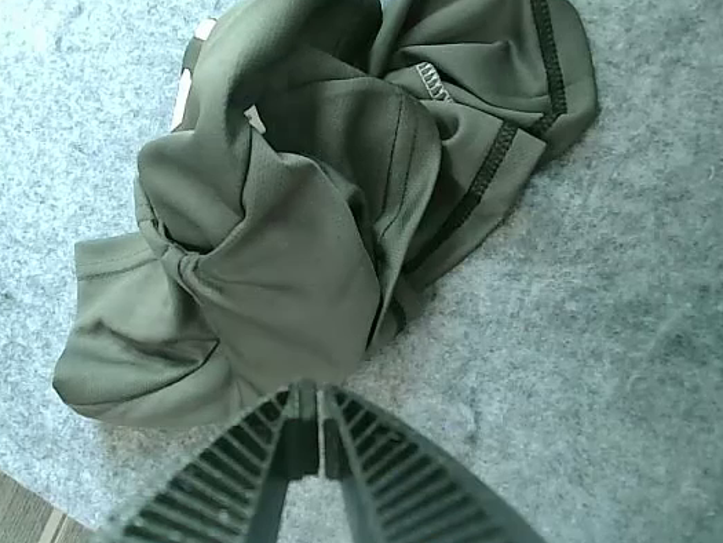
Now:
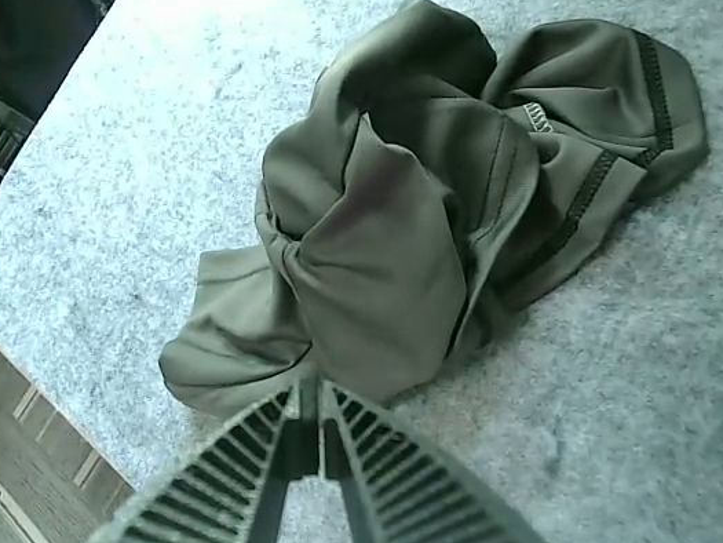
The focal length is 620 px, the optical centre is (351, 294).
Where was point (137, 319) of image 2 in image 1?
[12, 321]
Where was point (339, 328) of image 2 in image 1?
[251, 337]
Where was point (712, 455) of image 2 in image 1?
[612, 412]
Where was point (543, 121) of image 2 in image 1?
[438, 87]
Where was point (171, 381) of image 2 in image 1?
[70, 401]
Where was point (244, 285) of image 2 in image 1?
[133, 280]
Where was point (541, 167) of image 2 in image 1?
[442, 145]
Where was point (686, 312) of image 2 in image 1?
[584, 277]
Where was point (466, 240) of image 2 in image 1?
[372, 230]
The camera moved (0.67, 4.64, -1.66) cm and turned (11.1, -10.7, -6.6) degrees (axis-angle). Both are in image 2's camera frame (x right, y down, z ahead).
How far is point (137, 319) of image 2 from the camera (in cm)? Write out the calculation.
Same point in image 1: (12, 321)
Lens distortion: small
Without the rotation = (12, 321) rotated by (-11.1, 10.7, 6.6) degrees = (137, 406)
Disparity in y = 406 - 319 = 87 px
Pixels from centre = 406 - 294 = 112 px
Depth = (focal length · move down - pixels from centre · move ahead) / disparity = (620 · 4.64 - 112 · (-1.66)) / 87 = (2876.8 - (-185.92)) / 87 = 3062.72 / 87 = 35.2 cm
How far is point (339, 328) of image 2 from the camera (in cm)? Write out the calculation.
Same point in image 1: (251, 337)
Lens distortion: small
Without the rotation = (251, 337) rotated by (-11.1, 10.7, 6.6) degrees = (355, 454)
Disparity in y = 454 - 328 = 126 px
Pixels from centre = 454 - 294 = 160 px
Depth = (focal length · move down - pixels from centre · move ahead) / disparity = (620 · 4.64 - 160 · (-1.66)) / 126 = (2876.8 - (-265.6)) / 126 = 3142.4 / 126 = 24.9 cm
